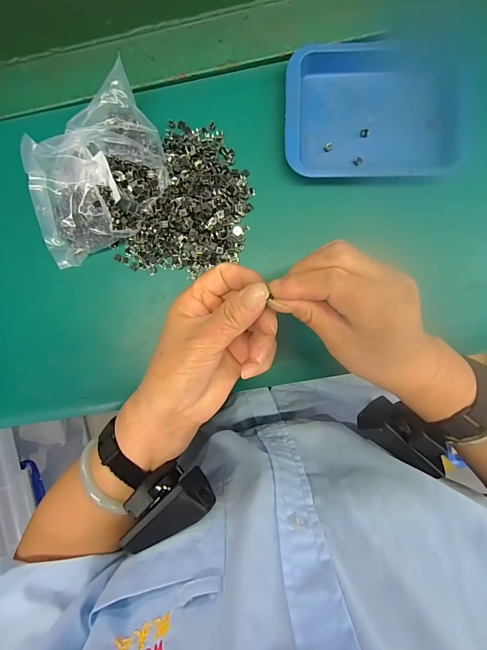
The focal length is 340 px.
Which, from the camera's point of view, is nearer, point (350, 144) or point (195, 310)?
point (195, 310)

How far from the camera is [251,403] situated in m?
0.426

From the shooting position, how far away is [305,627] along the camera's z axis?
0.175 metres

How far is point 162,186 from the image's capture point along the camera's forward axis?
12.16 inches

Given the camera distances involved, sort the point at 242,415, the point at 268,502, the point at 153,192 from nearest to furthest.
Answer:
the point at 268,502
the point at 153,192
the point at 242,415

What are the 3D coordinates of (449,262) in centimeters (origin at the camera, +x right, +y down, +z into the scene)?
(19.2, -5.9, 32.5)

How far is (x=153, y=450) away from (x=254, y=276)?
14.2 centimetres

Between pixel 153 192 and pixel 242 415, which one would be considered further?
pixel 242 415

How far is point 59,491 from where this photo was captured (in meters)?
0.273

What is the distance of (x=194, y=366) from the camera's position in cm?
22.0

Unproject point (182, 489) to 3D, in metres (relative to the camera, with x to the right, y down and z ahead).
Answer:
(-0.041, 0.109, 0.231)

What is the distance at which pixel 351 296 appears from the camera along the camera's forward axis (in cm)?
19.0

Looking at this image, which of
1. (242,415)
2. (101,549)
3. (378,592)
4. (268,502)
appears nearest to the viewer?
(378,592)

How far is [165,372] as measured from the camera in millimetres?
221

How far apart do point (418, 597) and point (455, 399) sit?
11.8cm

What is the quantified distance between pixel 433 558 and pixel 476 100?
1.244ft

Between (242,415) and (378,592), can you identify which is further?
(242,415)

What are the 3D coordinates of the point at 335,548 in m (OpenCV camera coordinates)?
(0.056, 0.136, 0.217)

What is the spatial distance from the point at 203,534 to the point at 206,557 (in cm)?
1.6

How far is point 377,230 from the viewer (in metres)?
0.338

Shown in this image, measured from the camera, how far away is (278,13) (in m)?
0.307

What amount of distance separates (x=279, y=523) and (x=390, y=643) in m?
0.076

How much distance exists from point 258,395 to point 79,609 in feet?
0.864
